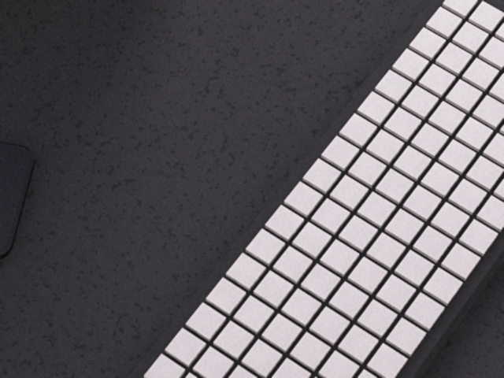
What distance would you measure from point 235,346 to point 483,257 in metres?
0.151

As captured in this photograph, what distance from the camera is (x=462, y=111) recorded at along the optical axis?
3.190 ft

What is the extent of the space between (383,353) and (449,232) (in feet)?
0.278

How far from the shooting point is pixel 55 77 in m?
0.998

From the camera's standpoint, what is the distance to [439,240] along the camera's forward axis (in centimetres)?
92.7

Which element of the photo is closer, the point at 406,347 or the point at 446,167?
the point at 406,347

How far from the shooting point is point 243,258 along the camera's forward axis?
0.920 metres

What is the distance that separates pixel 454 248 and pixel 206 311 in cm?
14.6

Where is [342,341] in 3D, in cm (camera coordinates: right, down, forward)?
(5.0, 8.4, 89.6)

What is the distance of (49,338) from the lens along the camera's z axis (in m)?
0.914

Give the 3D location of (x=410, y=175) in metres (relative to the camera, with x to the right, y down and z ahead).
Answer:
(0.092, -0.008, 0.947)

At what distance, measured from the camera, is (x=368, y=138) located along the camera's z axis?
0.961m

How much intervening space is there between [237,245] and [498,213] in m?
0.151

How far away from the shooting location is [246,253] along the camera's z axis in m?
0.925

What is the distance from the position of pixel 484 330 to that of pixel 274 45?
0.738 feet

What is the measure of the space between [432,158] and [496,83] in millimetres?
65

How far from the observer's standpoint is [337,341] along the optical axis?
899mm

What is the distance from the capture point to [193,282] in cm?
93.2

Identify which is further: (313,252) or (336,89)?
(336,89)

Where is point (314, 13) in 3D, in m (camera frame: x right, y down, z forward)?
(0.039, -0.110, 1.022)
